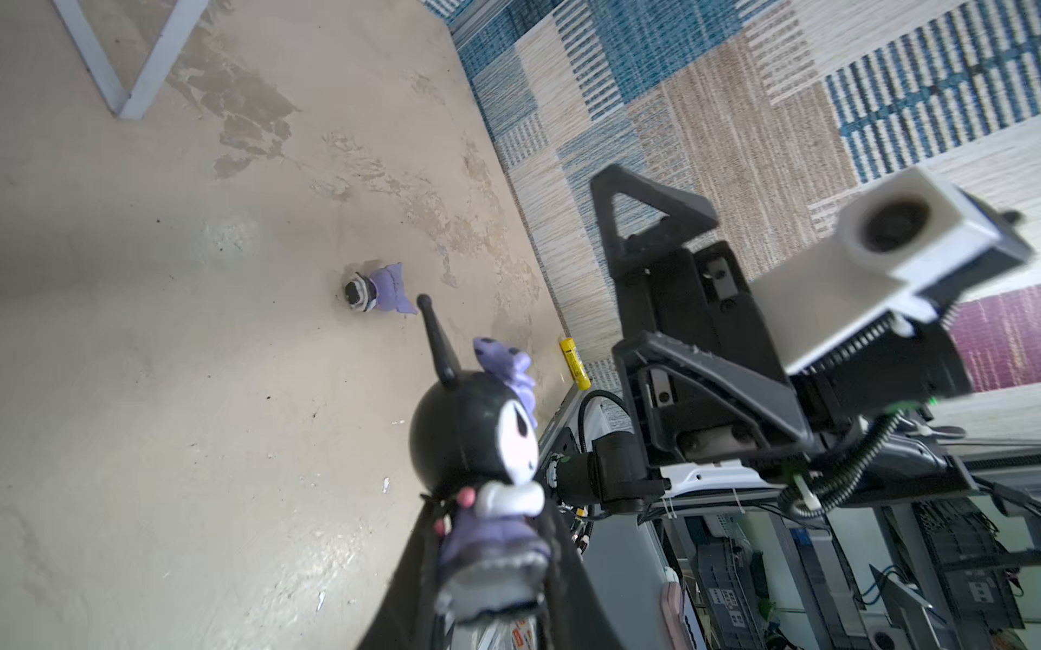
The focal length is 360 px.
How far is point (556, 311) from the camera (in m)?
0.744
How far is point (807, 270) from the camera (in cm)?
17.0
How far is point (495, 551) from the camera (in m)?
0.069
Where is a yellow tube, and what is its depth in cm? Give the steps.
Location: (576, 366)
Edges: (564, 339), (586, 389)
Size in pixels = √((586 - 564)² + (389 - 339)²) = 55 px
True size ≈ 10.1 cm
Depth = focal length × true size / size in pixels = 360 × 10.1 / 55 = 66.1 cm
